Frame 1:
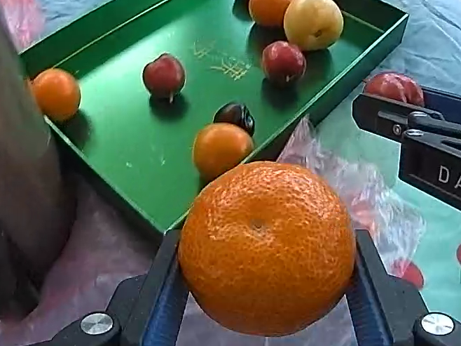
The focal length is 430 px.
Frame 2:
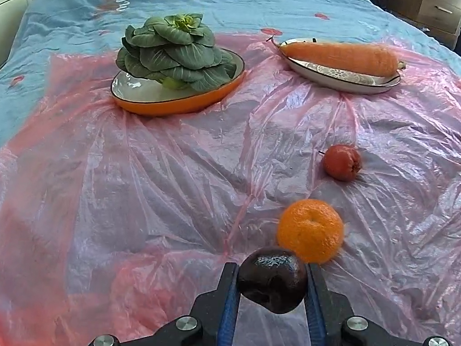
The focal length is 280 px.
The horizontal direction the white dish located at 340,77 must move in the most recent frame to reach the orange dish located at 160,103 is left.
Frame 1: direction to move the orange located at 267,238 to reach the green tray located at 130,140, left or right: left
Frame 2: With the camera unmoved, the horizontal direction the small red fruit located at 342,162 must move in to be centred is left.
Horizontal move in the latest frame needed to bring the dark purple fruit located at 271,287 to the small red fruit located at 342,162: right.
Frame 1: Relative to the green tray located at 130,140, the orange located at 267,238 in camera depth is closer.
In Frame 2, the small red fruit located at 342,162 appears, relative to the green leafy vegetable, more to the right.
